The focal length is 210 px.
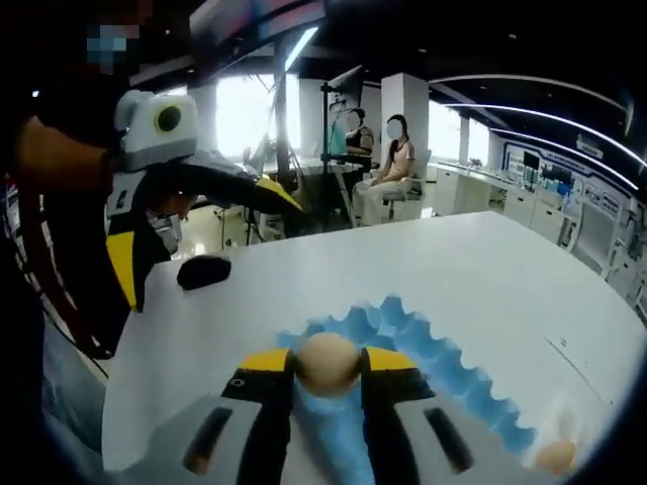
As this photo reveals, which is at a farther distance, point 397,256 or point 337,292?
point 397,256

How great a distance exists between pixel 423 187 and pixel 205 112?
390.1 centimetres

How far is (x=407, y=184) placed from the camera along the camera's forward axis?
1787 mm

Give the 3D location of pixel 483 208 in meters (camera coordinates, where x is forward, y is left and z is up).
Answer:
(2.781, -2.649, 0.644)

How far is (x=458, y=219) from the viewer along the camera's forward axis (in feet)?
1.859

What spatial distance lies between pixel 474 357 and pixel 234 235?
2.340m

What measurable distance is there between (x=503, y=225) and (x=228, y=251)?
2.734 feet

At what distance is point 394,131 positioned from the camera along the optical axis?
5.999 ft

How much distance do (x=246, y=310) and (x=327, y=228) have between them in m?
1.914

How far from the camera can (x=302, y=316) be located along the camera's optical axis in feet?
0.808

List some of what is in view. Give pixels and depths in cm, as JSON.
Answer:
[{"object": "blue egg tray", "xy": [426, 340], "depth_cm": 17.7}, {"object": "pale brown egg", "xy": [326, 363], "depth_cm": 9.2}]

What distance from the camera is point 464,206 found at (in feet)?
8.456

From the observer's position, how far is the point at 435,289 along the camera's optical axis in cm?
28.4

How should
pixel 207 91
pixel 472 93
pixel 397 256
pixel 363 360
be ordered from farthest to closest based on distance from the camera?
pixel 472 93
pixel 207 91
pixel 397 256
pixel 363 360

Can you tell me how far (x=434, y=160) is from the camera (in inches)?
184.25

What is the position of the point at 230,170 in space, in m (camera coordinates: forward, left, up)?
(0.173, 0.086, 0.071)

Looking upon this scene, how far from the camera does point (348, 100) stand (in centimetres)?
124.7

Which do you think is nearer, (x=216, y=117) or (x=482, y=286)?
(x=482, y=286)
